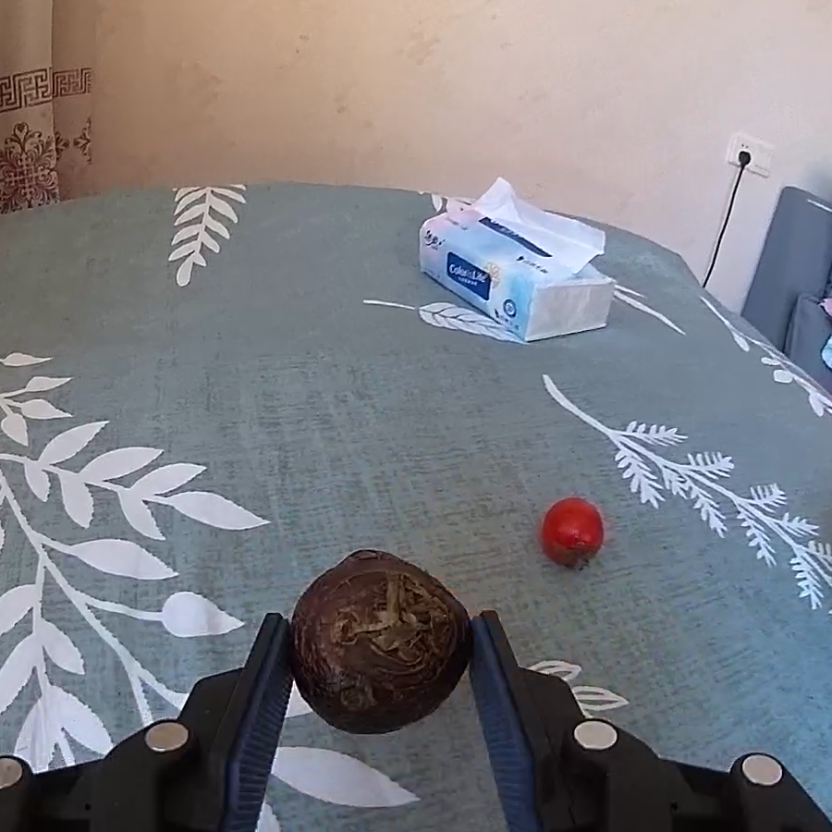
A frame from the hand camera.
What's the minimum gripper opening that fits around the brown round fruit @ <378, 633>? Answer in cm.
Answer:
3.7 centimetres
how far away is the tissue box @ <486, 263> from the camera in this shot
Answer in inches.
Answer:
14.1 inches
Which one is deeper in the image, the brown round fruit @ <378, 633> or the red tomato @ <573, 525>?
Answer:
The red tomato
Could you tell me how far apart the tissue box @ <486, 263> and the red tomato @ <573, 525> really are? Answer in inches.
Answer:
8.5 inches
